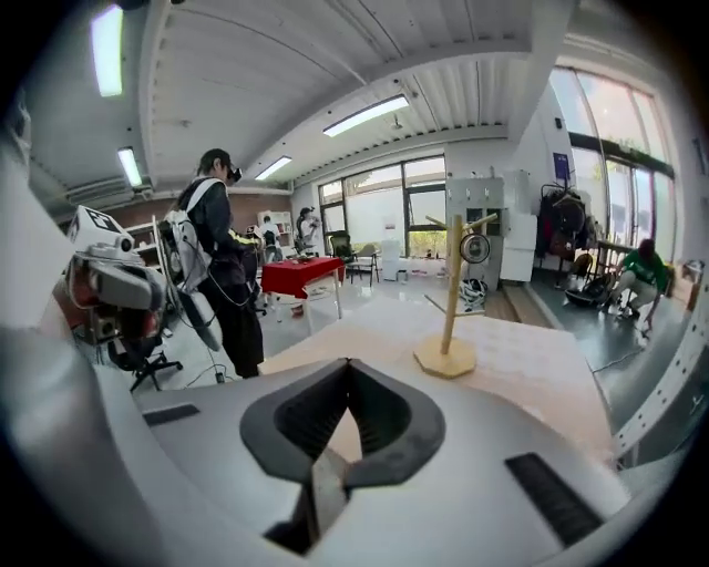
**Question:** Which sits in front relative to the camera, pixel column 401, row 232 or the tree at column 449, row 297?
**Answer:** the tree at column 449, row 297

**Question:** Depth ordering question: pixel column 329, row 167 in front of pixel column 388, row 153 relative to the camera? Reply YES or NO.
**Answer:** NO

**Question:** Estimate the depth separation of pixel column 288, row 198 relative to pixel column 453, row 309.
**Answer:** 452 cm

